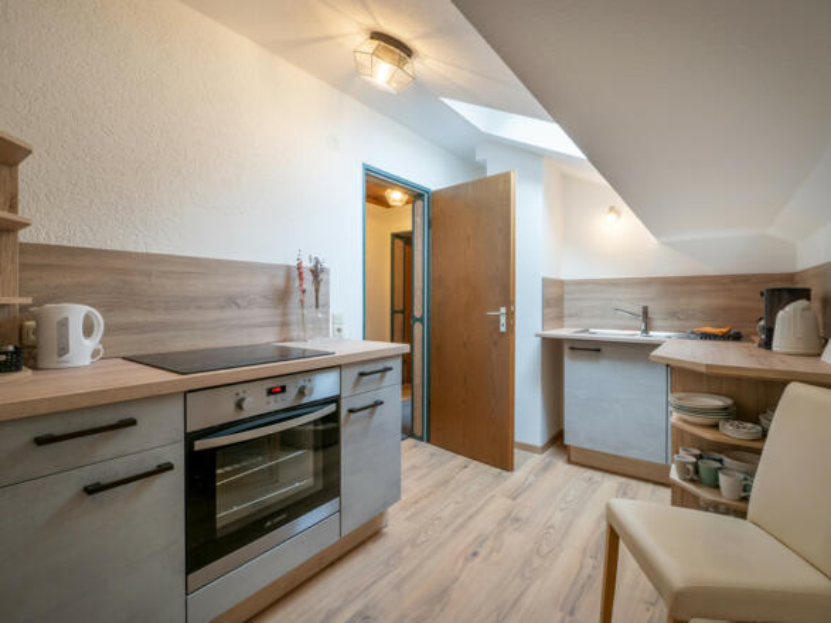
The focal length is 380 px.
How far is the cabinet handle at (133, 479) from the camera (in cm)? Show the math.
Opposite edges: (83, 492), (173, 465)
Physical size ≈ 24.9 cm
Apparent size = √((173 − 83)² + (492 − 465)²) = 94 px
Distance = focal length × physical size / apparent size = 380 × 24.9 / 94 = 100.7 cm
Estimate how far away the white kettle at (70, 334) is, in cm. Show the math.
Opposite edges: (35, 333), (104, 333)
Physical size ≈ 24.4 cm
Apparent size = 104 − 35 = 69 px
Distance = focal length × physical size / apparent size = 380 × 24.4 / 69 = 134.4 cm
